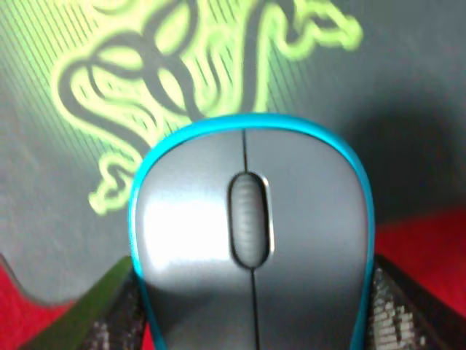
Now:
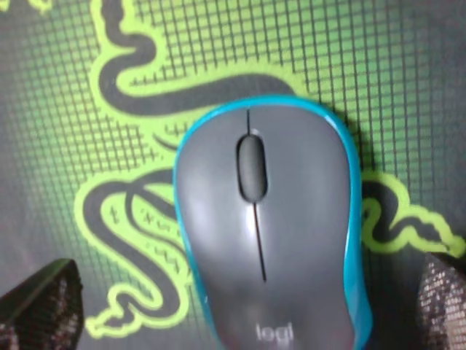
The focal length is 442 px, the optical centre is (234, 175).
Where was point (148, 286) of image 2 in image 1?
[128, 151]
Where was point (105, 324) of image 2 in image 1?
[105, 198]
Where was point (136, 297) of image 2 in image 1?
[122, 164]
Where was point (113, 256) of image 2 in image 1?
[94, 132]
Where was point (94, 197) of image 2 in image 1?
[64, 81]
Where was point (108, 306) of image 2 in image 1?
[102, 178]
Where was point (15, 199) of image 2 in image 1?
[5, 101]
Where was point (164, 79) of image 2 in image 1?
out of view
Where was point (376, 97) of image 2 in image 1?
out of view
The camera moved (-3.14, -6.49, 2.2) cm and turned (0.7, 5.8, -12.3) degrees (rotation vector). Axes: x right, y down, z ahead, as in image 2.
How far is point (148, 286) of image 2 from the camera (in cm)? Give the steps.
Same point in image 1: (128, 151)
Lens distortion: small
With the camera's turn undone = (128, 151) rotated by (-0.7, -5.8, 12.3) degrees = (87, 128)
Parallax in y = 128 − 286 = -158 px
Pixels from centre = 128 − 175 = -47 px
Depth = (focal length × move down − pixels from centre × move ahead) / parallax = (442 × (-6.49) − (-47) × 2.2) / (-158) = (-2868.58 − (-103.4)) / (-158) = -2765.18 / (-158) = 17.5 cm
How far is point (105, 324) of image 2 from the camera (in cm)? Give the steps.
Same point in image 1: (105, 198)
Lens distortion: small
With the camera's turn undone = (105, 198) rotated by (-0.7, -5.8, 12.3) degrees = (52, 170)
Parallax in y = 170 − 324 = -154 px
Pixels from centre = 170 − 175 = -5 px
Depth = (focal length × move down − pixels from centre × move ahead) / parallax = (442 × (-6.49) − (-5) × 2.2) / (-154) = (-2868.58 − (-11)) / (-154) = -2857.58 / (-154) = 18.6 cm
